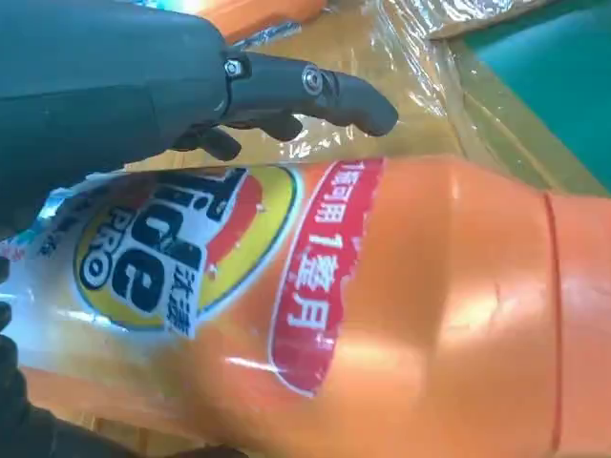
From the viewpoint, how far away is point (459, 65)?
27.4cm

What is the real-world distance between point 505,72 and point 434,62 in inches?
1.91

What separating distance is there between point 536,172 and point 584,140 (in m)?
0.028

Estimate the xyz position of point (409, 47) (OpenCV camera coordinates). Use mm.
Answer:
(76, -134, 306)

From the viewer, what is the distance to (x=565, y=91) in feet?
0.725

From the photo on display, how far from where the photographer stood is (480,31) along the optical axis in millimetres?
297

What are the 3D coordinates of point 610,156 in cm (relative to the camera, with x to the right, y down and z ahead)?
(13.1, -3.1, 18.0)

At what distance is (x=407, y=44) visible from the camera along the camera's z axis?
30.9 cm

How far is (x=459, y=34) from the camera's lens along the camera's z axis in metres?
0.301

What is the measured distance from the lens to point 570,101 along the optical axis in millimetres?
214

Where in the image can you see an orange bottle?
[423,316]

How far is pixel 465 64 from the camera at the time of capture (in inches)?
10.72

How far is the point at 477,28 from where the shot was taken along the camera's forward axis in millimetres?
299
